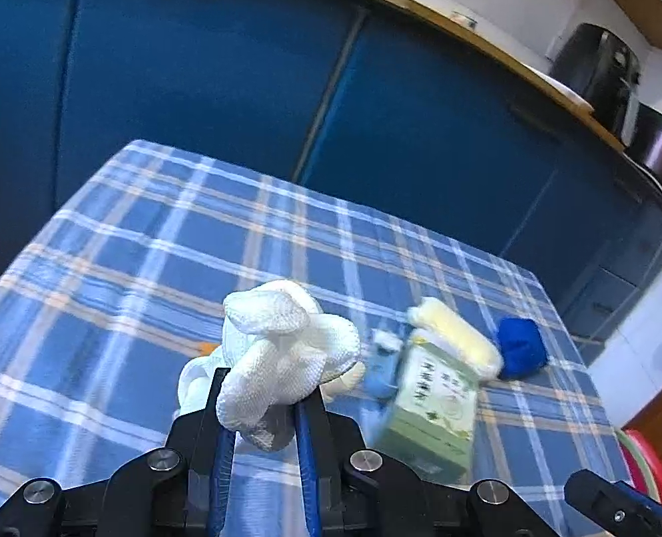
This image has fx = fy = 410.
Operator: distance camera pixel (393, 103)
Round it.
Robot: 58 centimeters.
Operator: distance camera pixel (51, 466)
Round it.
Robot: 13 centimeters.
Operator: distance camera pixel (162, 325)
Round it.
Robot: 23 centimeters.
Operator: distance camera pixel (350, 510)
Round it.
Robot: 7 centimeters.
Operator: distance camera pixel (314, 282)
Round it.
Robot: 32 centimeters.
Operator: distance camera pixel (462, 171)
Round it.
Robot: 67 centimeters.
